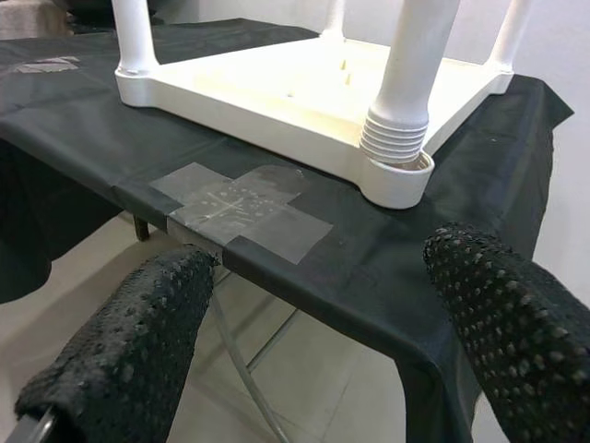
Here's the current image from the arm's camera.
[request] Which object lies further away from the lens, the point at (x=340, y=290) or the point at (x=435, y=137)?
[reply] point at (x=435, y=137)
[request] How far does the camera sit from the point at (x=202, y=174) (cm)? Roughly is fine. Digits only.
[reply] 31
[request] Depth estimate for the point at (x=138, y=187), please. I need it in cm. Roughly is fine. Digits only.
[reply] 29
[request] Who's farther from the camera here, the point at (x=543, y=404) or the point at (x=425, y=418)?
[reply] point at (x=425, y=418)
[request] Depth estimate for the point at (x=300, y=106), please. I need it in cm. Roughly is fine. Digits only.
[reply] 36
